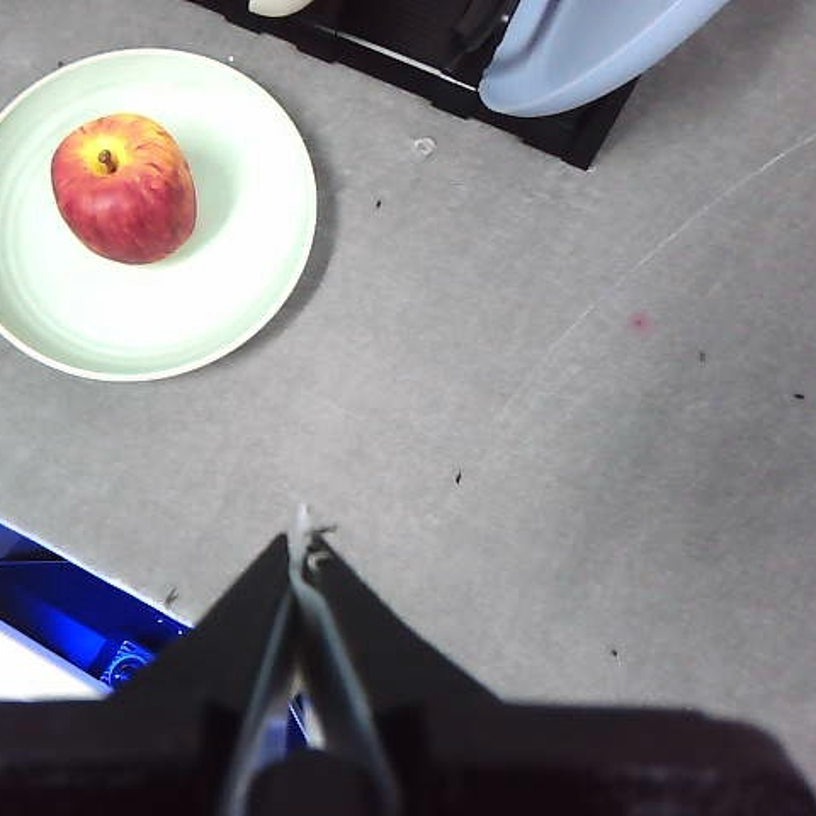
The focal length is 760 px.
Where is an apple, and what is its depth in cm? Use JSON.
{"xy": [123, 179], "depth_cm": 37.4}
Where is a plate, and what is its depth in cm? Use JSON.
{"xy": [101, 318], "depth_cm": 42.8}
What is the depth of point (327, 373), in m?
0.423
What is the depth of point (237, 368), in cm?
42.5
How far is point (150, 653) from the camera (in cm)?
92.7
